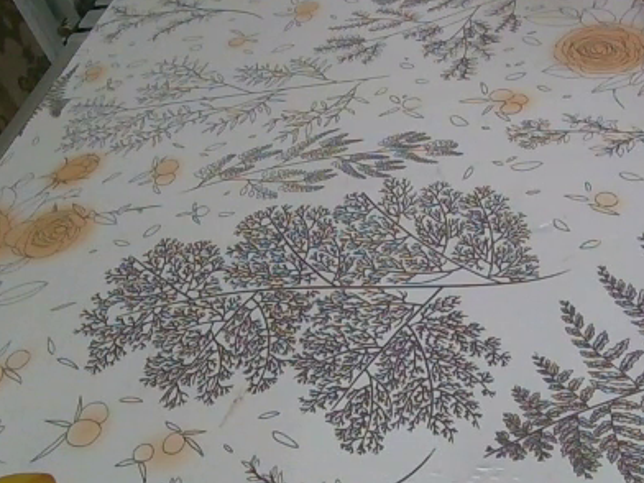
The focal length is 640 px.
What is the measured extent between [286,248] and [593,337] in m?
0.107

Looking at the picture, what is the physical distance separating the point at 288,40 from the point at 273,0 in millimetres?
48

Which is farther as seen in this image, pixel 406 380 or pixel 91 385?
pixel 91 385

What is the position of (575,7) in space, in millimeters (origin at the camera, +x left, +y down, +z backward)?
(-120, -110, -296)

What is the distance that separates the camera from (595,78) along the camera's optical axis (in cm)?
25.7

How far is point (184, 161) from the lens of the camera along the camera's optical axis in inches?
11.01

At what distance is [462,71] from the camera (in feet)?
0.920

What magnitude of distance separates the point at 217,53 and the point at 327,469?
0.238 m

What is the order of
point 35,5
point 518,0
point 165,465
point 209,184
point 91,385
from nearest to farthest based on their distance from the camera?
point 165,465 < point 91,385 < point 209,184 < point 518,0 < point 35,5

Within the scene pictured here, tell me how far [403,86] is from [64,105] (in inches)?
6.83

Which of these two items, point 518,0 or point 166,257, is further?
point 518,0

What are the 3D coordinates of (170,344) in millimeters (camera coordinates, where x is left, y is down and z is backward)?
(49, 34, -211)

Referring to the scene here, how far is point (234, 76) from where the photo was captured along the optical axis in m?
0.318

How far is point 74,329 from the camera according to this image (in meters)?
0.226

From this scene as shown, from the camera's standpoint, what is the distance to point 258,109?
0.294 metres

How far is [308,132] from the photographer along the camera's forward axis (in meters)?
0.274

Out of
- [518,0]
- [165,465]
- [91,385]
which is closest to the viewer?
[165,465]

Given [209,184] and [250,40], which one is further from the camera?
[250,40]

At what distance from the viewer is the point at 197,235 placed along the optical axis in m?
0.245

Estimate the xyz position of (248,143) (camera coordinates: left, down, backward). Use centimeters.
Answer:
(3.1, -4.1, -27.8)

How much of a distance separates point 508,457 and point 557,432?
15mm

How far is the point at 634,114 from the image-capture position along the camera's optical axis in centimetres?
23.7

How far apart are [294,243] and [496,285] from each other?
0.241ft
